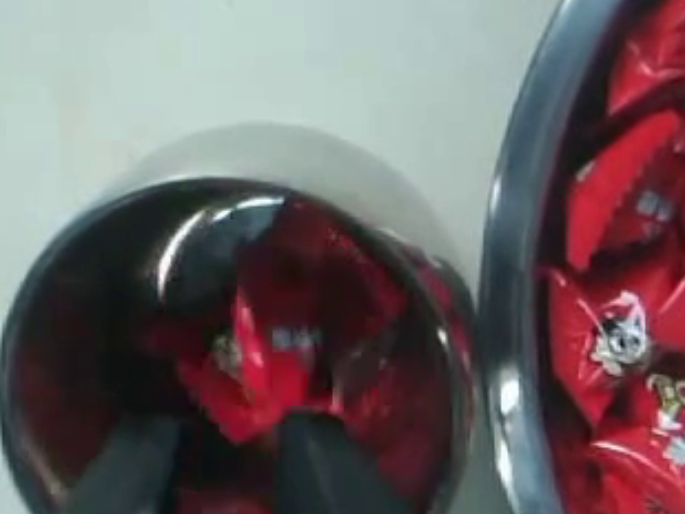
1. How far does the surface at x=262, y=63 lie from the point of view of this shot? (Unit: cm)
around 22.3 cm
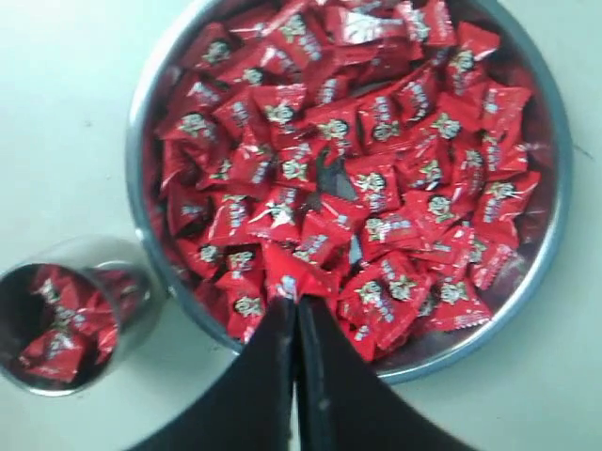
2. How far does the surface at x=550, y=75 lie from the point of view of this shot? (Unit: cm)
around 23.7 cm
